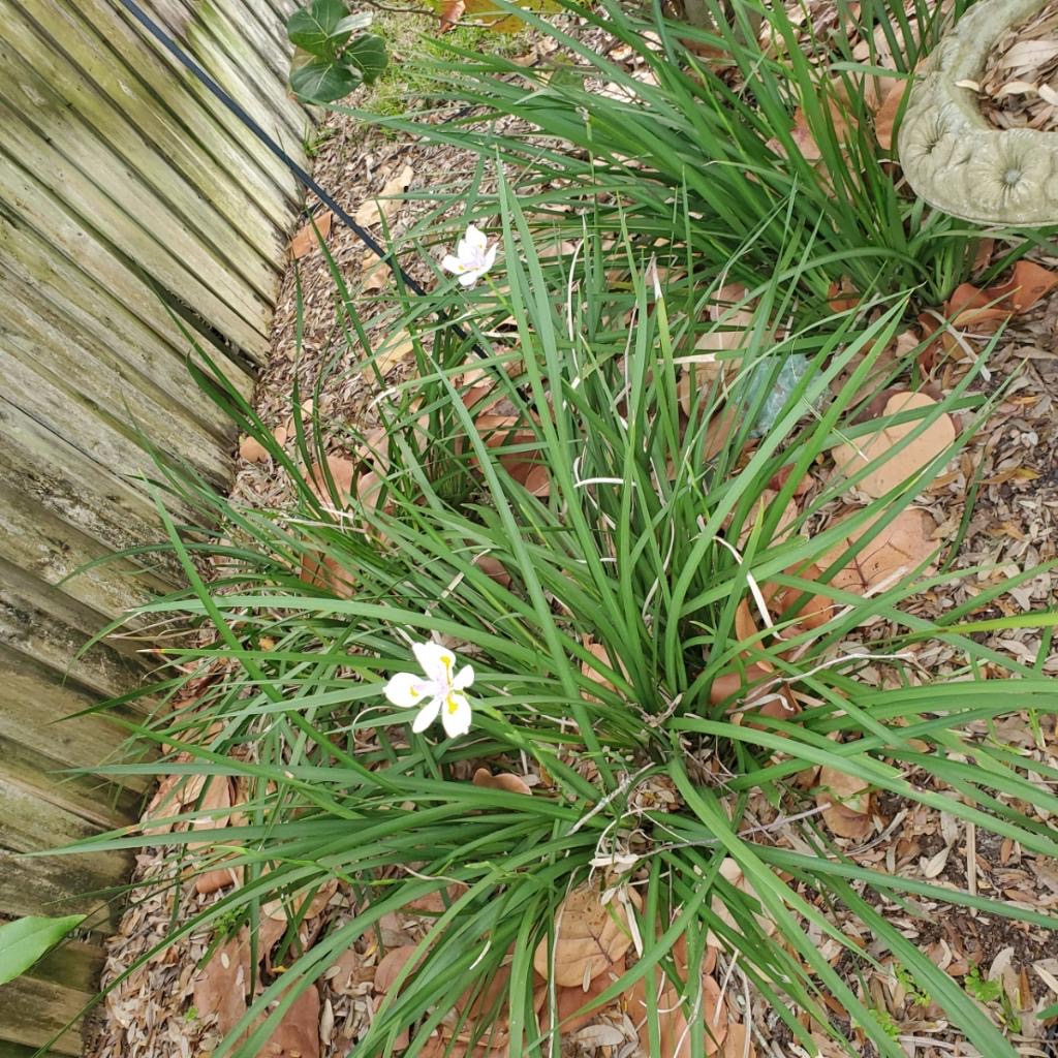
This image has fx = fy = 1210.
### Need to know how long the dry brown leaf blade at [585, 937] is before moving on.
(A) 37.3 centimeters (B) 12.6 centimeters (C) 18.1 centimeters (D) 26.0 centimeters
(B)

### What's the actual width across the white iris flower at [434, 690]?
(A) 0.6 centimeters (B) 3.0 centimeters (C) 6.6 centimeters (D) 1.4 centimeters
(C)

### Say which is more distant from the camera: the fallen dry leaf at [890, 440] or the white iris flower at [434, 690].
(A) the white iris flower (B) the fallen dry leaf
(B)

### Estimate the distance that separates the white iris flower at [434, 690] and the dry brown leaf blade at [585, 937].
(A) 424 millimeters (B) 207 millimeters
(A)

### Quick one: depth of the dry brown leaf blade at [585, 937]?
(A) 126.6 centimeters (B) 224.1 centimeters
(A)

